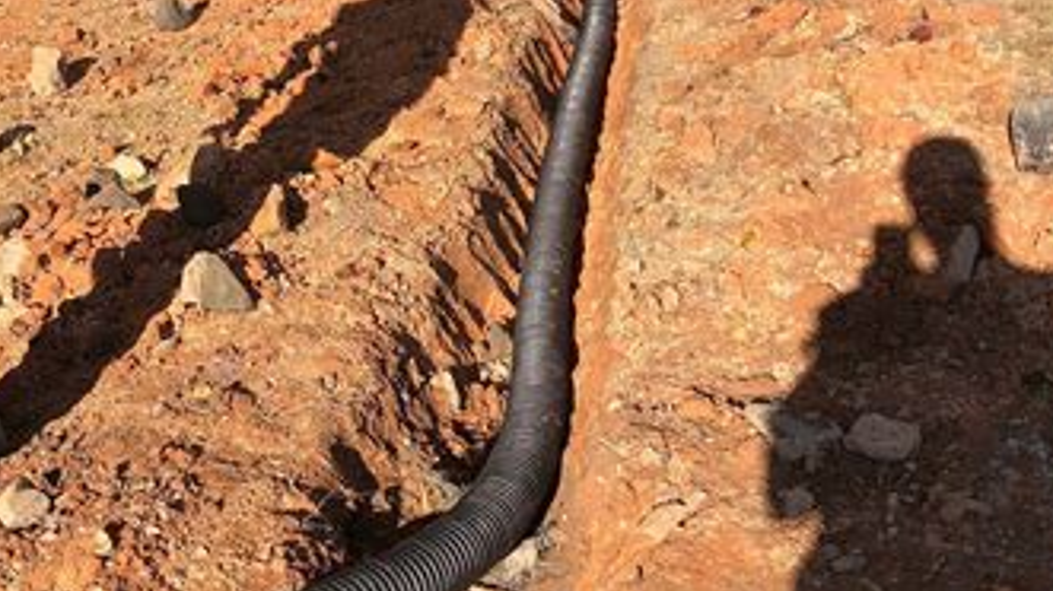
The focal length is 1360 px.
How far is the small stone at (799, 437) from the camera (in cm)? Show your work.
Edge pixels: (744, 410), (834, 449)
Real size ≈ 29.5 cm
Size in the image = √((834 − 744)² + (449 − 410)²) = 98 px
Distance from the camera = focal length × real size ÷ size in the image = 1360 × 29.5 ÷ 98 = 409.4 cm
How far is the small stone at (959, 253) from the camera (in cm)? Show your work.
Edge pixels: (974, 226), (951, 291)
Real size ≈ 23.1 cm
Size in the image = √((974 − 951)² + (291 − 226)²) = 69 px
Distance from the camera = focal length × real size ÷ size in the image = 1360 × 23.1 ÷ 69 = 455.3 cm
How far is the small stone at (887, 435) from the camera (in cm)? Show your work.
Edge pixels: (845, 439), (921, 439)
Real size ≈ 22.4 cm
Size in the image = 921 − 845 = 76 px
Distance from the camera = focal length × real size ÷ size in the image = 1360 × 22.4 ÷ 76 = 400.8 cm
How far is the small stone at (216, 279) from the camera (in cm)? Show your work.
Edge pixels: (176, 294), (253, 294)
Real size ≈ 24.9 cm
Size in the image = 253 − 176 = 77 px
Distance from the camera = focal length × real size ÷ size in the image = 1360 × 24.9 ÷ 77 = 439.8 cm
